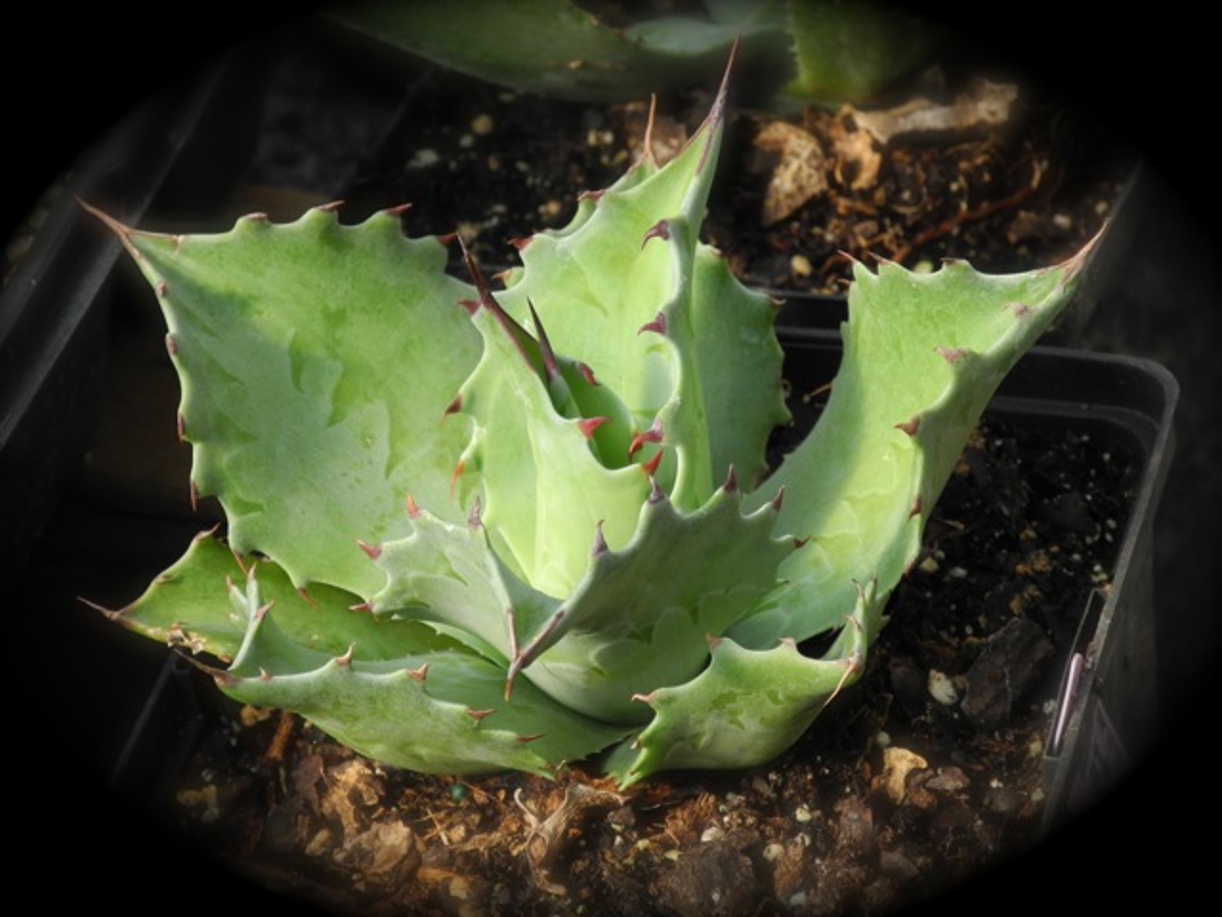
Operator: What distance is the black plastic pot at pixel x=1091, y=665 from the camera at? Use a full sentence.
Robot: The photo places the black plastic pot at pixel x=1091, y=665 at a depth of 0.288 m.
Operator: What distance is the succulent rosette at pixel x=554, y=478 from the camera at? Use a full sentence.
Robot: The photo places the succulent rosette at pixel x=554, y=478 at a depth of 0.258 m.
Operator: What distance is the spot at x=606, y=316 from the camera at? Use a full sentence.
Robot: The photo places the spot at x=606, y=316 at a depth of 0.277 m.
Operator: What distance is the spot at x=138, y=430 from the camera at? Use a full sentence.
Robot: The photo places the spot at x=138, y=430 at a depth of 0.351 m.
Operator: What distance is the spot at x=331, y=293 from the camera at? Use a full sentence.
Robot: The photo places the spot at x=331, y=293 at a depth of 0.279 m.
